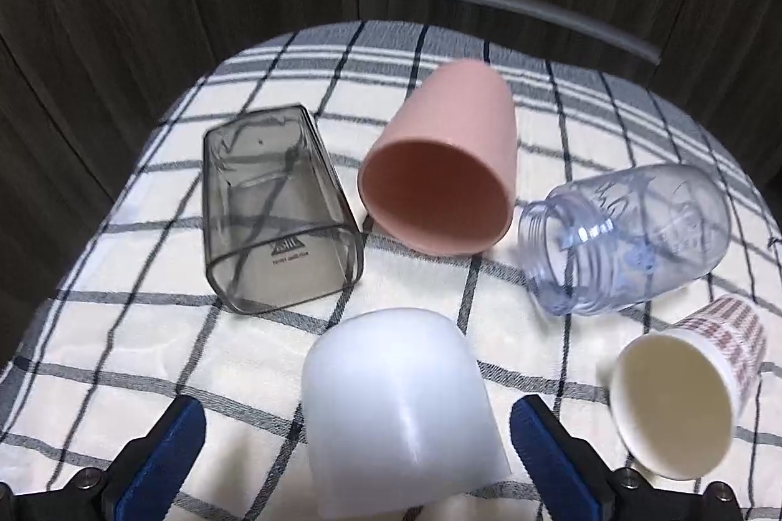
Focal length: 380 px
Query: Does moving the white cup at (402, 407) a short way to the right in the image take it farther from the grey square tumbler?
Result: Yes
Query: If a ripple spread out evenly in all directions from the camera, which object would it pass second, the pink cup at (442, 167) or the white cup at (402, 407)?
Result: The pink cup
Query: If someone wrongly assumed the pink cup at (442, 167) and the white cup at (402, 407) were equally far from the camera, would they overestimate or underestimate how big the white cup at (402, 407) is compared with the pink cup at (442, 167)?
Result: Overestimate
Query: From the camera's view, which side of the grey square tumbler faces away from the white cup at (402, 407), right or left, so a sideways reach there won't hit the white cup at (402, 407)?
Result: Left
